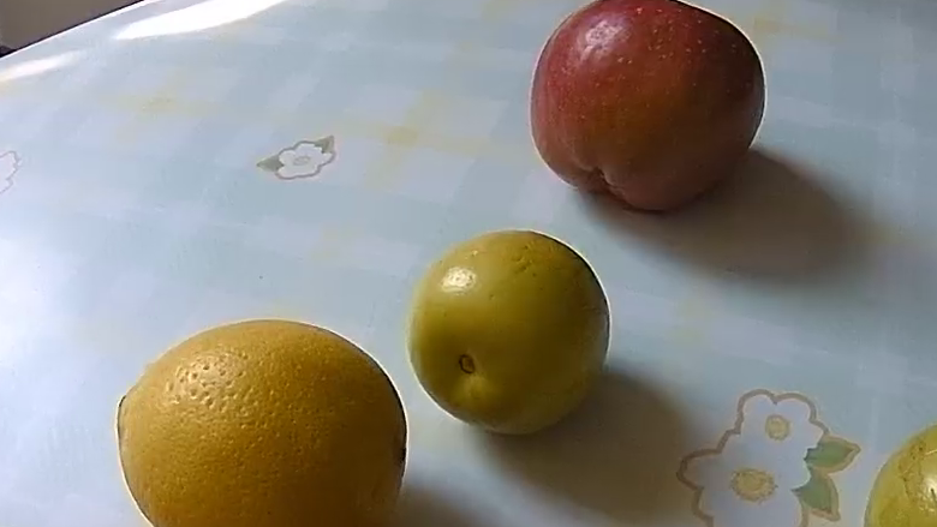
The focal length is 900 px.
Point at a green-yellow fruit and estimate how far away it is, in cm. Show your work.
Pixel: (512, 313)
Edge pixels: (509, 232), (509, 432)
Size in pixels = 432 − 232 = 200 px
Physical size ≈ 4.5 cm
Depth = focal length × physical size / size in pixels = 900 × 4.5 / 200 = 20.2 cm
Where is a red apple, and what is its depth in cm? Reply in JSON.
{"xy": [645, 102], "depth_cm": 22.7}
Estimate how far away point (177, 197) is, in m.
0.29
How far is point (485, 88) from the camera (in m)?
0.31
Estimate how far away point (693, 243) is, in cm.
25.4
